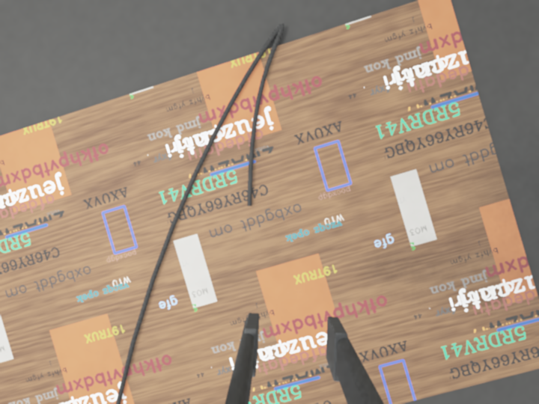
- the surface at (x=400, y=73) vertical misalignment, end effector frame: 17 cm up
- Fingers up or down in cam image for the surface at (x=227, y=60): up
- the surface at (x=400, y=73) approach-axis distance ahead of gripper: 12 cm
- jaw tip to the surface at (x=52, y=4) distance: 35 cm
